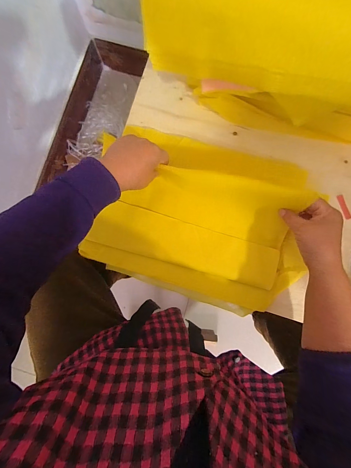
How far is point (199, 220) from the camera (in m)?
0.387
